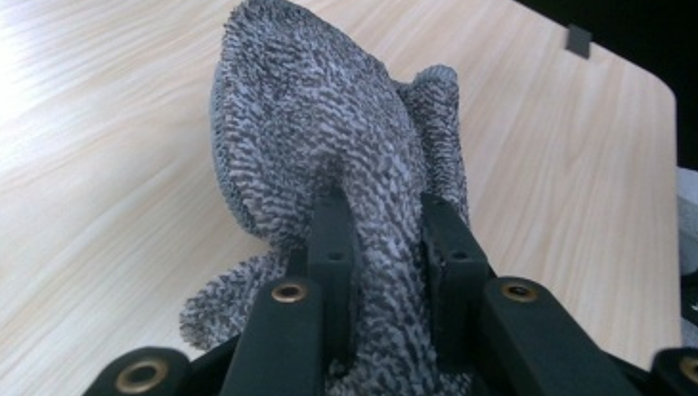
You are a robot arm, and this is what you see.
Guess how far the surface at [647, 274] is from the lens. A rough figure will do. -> 0.21 meters
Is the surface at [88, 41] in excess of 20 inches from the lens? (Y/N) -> N
